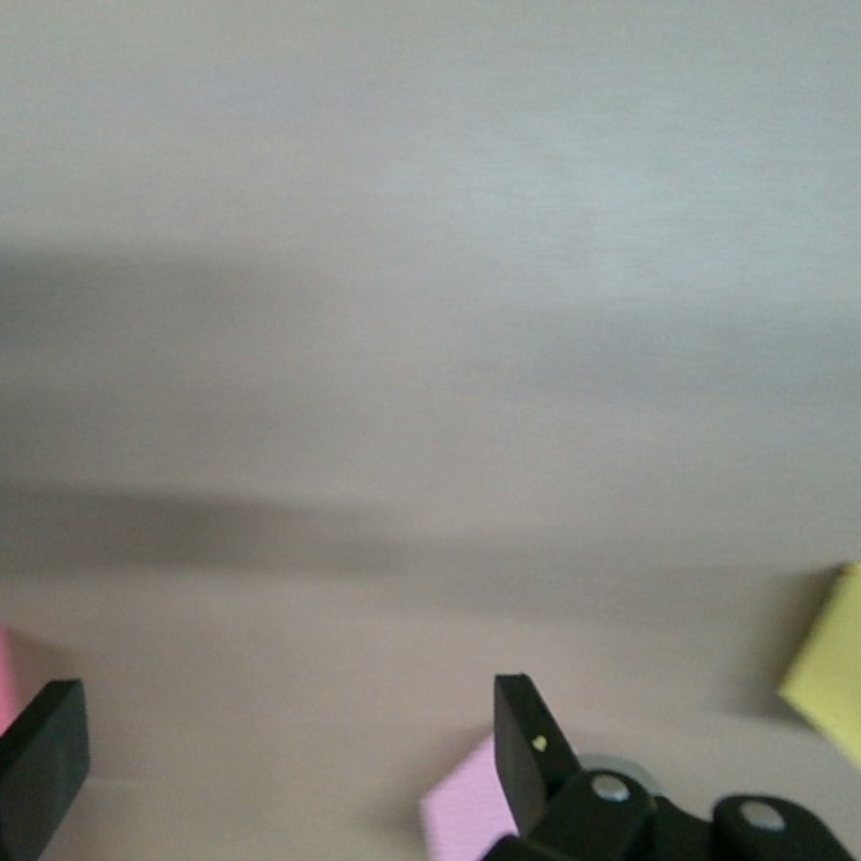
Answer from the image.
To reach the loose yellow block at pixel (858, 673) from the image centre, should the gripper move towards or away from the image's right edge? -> Towards
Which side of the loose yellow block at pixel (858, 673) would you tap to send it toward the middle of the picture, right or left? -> Right
